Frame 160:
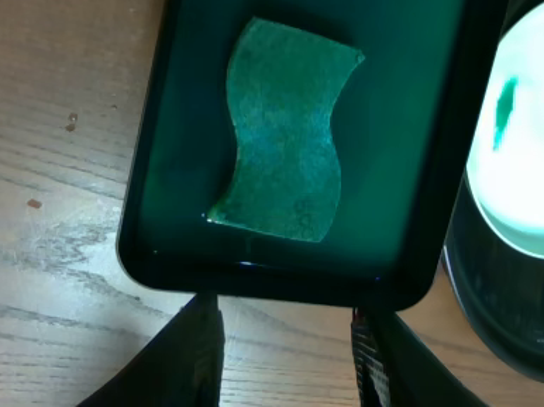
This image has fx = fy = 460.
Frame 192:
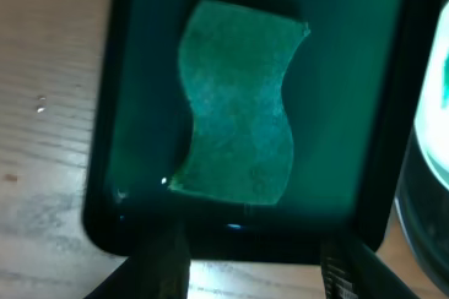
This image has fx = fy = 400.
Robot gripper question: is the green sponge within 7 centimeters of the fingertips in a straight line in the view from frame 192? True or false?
False.
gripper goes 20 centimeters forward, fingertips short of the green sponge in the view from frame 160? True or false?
False.
